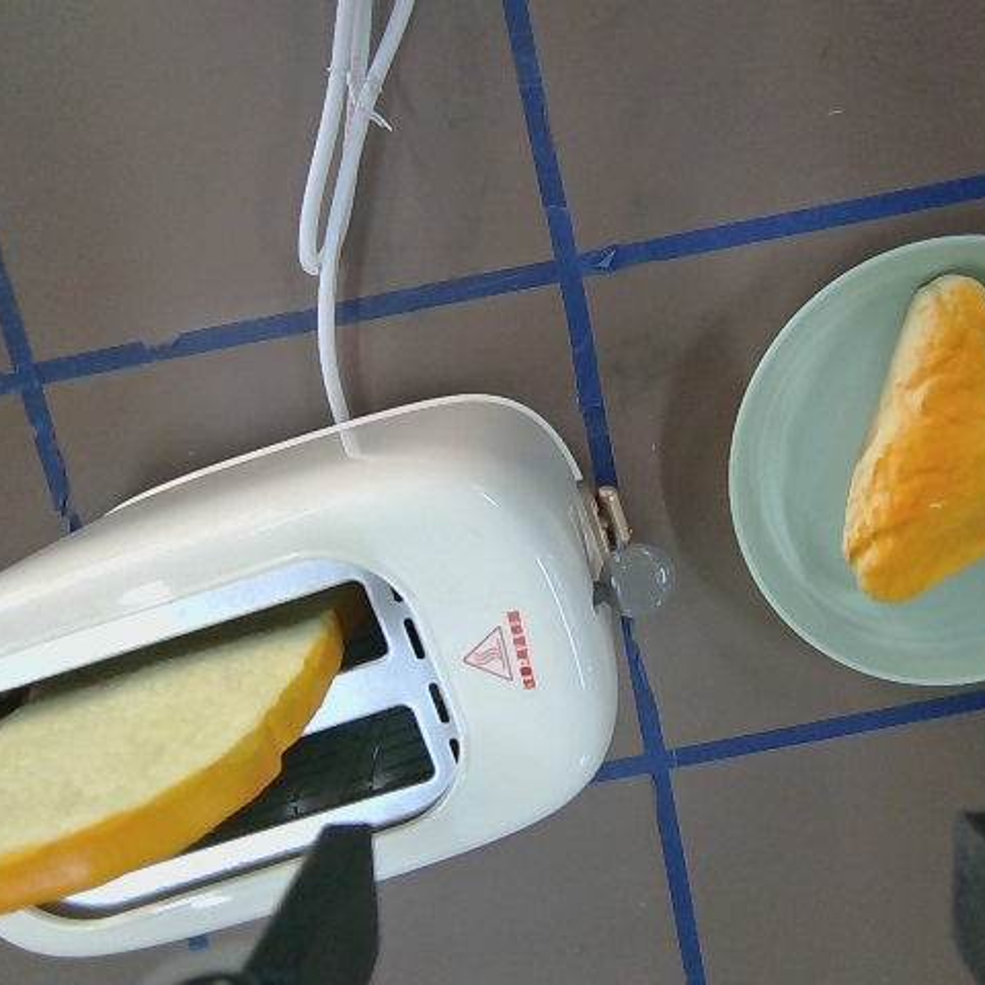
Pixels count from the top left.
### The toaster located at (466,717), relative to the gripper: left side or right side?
left

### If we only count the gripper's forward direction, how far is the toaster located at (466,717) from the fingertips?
0.126 metres

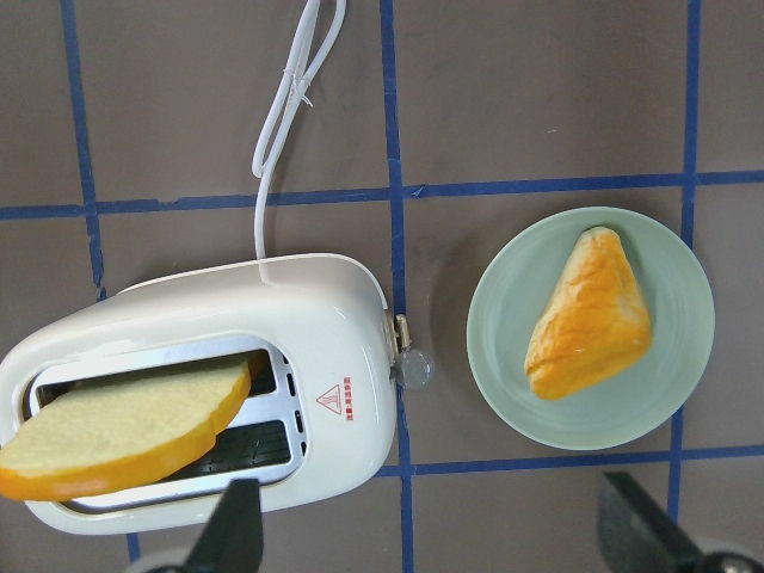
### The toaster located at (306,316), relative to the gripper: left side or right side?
left

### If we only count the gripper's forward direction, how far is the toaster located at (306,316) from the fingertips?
0.140 metres

